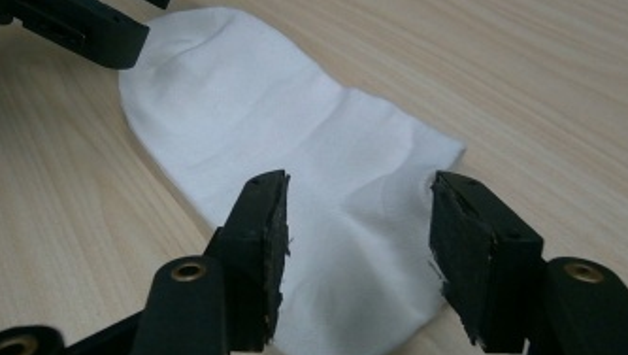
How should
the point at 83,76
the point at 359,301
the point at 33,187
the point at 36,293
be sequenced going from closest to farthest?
the point at 359,301
the point at 36,293
the point at 33,187
the point at 83,76

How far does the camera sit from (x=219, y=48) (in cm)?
18.5

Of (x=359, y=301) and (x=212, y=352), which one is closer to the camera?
(x=212, y=352)

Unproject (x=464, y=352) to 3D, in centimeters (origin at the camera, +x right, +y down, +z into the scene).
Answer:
(4.6, 5.4, 12.4)

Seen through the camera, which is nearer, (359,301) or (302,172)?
(359,301)

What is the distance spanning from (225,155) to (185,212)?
27 millimetres

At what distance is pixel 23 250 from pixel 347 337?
0.132 m

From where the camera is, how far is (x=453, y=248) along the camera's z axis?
0.277 feet

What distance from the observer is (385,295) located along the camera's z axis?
0.129 m

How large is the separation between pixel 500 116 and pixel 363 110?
61 millimetres

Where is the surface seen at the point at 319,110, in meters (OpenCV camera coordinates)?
(0.003, -0.028, 0.169)

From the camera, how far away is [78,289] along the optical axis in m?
0.152

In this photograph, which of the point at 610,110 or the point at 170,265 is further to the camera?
the point at 610,110

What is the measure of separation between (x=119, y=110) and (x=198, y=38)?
5.2 cm

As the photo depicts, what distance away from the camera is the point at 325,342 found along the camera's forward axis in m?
0.126

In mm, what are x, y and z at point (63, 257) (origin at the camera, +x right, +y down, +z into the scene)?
(-97, 31, 160)

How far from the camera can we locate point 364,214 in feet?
0.449

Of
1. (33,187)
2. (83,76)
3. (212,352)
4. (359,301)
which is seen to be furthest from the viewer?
(83,76)

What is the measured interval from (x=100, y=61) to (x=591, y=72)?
0.680 feet

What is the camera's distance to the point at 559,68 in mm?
180

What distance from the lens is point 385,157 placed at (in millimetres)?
147

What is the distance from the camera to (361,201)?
140 mm

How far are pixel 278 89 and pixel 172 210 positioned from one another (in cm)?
6.6
